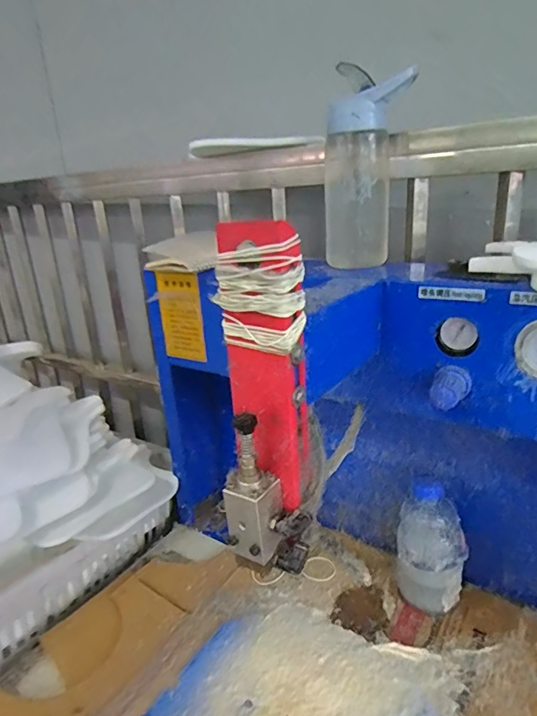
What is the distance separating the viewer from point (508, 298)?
0.415 m

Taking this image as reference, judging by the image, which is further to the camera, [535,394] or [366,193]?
[366,193]

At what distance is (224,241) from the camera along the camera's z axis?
33.2 cm

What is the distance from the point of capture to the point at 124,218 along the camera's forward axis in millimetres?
908

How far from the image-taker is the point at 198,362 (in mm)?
663

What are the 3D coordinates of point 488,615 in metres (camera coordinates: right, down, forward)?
(0.286, 0.335, 0.591)

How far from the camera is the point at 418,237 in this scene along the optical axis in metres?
0.573

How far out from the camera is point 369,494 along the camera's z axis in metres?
0.700

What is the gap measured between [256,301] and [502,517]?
48.4 cm

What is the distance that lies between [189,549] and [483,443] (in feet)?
1.587

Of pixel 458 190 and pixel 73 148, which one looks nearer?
pixel 458 190

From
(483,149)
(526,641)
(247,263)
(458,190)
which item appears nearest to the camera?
(247,263)

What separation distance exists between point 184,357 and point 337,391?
0.820ft

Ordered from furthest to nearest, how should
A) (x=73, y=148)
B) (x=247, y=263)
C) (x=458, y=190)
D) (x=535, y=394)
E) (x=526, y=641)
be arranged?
(x=73, y=148)
(x=458, y=190)
(x=526, y=641)
(x=535, y=394)
(x=247, y=263)

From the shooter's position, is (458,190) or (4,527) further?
(458,190)

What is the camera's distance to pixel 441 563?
0.571 m

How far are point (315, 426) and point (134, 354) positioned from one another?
76.9 cm

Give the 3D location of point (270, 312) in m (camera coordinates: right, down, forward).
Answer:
(0.001, -0.033, 0.327)

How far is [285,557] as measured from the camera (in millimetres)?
377

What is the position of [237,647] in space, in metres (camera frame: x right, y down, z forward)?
(-0.039, 0.363, 0.568)

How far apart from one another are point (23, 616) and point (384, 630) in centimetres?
48.4

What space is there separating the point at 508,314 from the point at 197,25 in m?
0.926

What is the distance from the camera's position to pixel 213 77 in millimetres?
1039
